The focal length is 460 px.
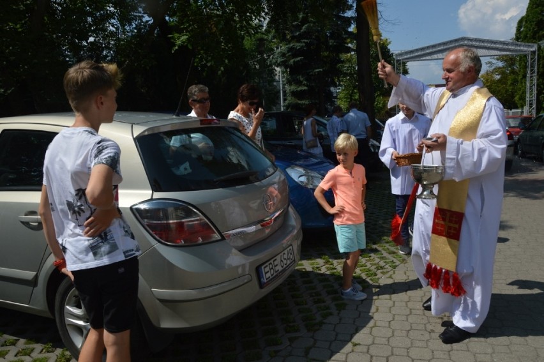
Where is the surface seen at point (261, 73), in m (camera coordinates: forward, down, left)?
(31.38, -7.35, 0.72)

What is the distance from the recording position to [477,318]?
332 centimetres

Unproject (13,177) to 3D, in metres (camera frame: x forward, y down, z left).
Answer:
(3.42, -0.03, 1.93)

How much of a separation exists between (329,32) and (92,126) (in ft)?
99.0

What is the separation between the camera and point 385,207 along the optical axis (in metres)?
8.31

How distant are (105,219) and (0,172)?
196 cm

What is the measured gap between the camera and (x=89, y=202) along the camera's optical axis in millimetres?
2033

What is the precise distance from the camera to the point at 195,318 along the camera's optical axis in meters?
2.76

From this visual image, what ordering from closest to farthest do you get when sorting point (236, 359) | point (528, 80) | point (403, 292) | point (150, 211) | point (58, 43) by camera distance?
point (150, 211) < point (236, 359) < point (403, 292) < point (58, 43) < point (528, 80)

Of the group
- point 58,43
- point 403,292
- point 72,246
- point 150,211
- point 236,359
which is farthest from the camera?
point 58,43

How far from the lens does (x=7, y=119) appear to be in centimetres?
362

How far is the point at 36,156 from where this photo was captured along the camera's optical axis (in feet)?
11.0

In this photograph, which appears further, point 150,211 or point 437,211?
point 437,211

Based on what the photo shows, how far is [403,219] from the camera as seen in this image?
4062mm

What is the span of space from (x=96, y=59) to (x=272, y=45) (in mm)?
20579

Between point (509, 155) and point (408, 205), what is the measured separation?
35.2 ft

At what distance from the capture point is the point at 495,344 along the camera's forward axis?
327cm

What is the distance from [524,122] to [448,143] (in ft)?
73.8

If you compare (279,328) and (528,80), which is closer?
(279,328)

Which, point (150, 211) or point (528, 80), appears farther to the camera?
point (528, 80)

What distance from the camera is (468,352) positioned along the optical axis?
10.5 ft

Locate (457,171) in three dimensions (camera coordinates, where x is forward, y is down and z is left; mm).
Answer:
(3160, -66, -1280)

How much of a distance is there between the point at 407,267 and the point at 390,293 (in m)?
0.78
